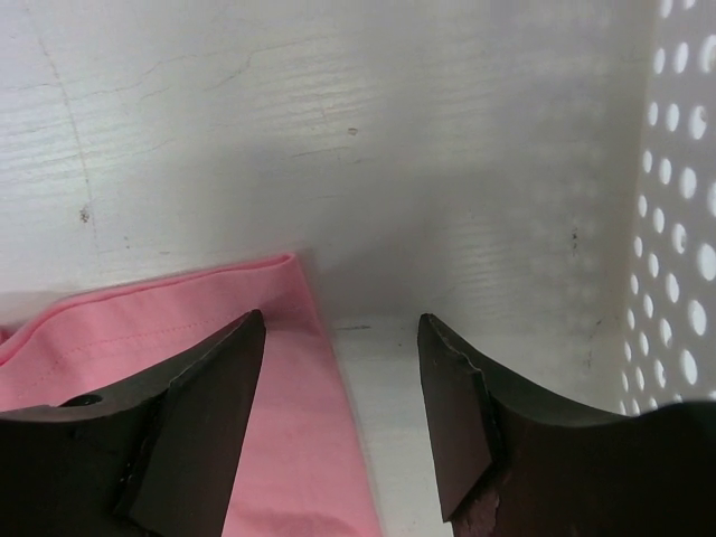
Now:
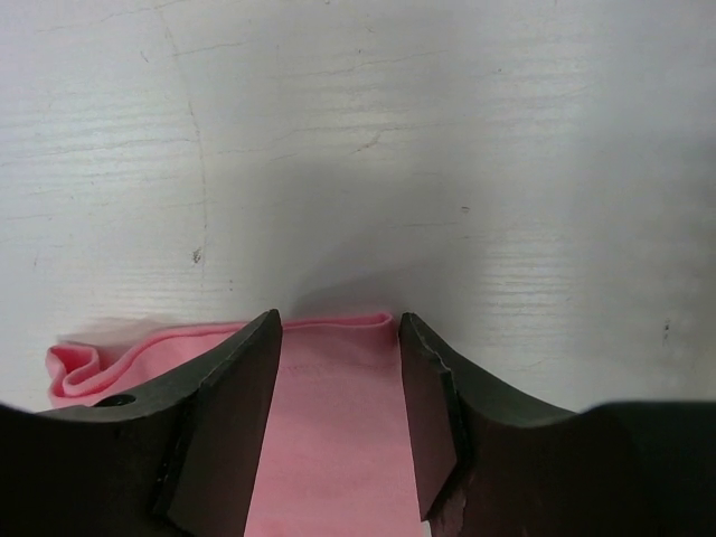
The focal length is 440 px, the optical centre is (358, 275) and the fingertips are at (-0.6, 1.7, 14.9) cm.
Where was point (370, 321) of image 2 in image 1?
[272, 262]
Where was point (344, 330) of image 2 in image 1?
[246, 275]
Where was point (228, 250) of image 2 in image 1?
[117, 204]
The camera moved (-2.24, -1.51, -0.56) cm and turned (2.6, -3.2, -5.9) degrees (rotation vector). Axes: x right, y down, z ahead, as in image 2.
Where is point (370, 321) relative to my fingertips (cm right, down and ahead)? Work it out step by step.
In image 1: (272, 262)
Lens distortion: small
Corrected for the turn = (272, 262) rotated by (-2.6, 3.2, 5.9) degrees = (298, 275)
Shift in x = 298 - 370 = -72 px
Pixels from centre = 298 - 358 = -60 px
Depth = (focal length × move right - pixels from centre × move ahead) / shift = (440 × (-2.24) - (-60) × (-0.56)) / (-72) = (-985.6 - 33.6) / (-72) = -1019.2 / (-72) = 14.2 cm
Right of the camera = (x - centre x) × depth / focal length = (370 - 358) × 14.2 / 440 = 0.4 cm
Down from the camera = (y - centre y) × depth / focal length = (321 - 275) × 14.2 / 440 = 1.5 cm
From the fingertips = (right, down, depth) - fingertips = (0.4, 1.5, 14.2) - (-0.6, 1.7, 14.9) = (1.0, -0.2, -0.7) cm
Between the fingers? yes
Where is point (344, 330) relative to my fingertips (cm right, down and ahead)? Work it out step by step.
In image 1: (246, 275)
Lens distortion: small
Corrected for the turn = (246, 275) rotated by (-2.6, 3.2, 5.9) degrees = (271, 285)
Shift in x = 271 - 344 = -73 px
Pixels from centre = 271 - 358 = -87 px
Depth = (focal length × move right - pixels from centre × move ahead) / shift = (440 × (-2.24) - (-87) × (-0.56)) / (-73) = (-985.6 - 48.72) / (-73) = -1034.32 / (-73) = 14.2 cm
Right of the camera = (x - centre x) × depth / focal length = (344 - 358) × 14.2 / 440 = -0.5 cm
Down from the camera = (y - centre y) × depth / focal length = (330 - 275) × 14.2 / 440 = 1.8 cm
From the fingertips = (right, down, depth) - fingertips = (-0.5, 1.8, 14.2) - (-0.6, 1.7, 14.9) = (0.1, 0.1, -0.7) cm
Between the fingers? yes
